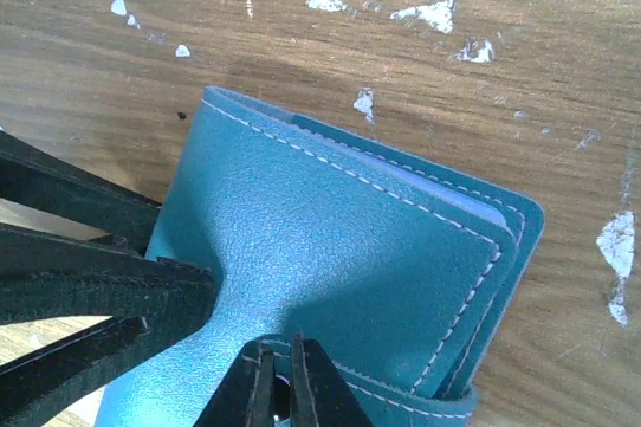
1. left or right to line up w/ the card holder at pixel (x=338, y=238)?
right
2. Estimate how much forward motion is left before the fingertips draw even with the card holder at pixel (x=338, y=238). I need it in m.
Roughly 0.008 meters ahead of the tips.
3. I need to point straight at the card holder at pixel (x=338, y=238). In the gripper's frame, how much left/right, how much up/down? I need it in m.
It's 0.011 meters to the right and 0.026 meters up in the gripper's frame.
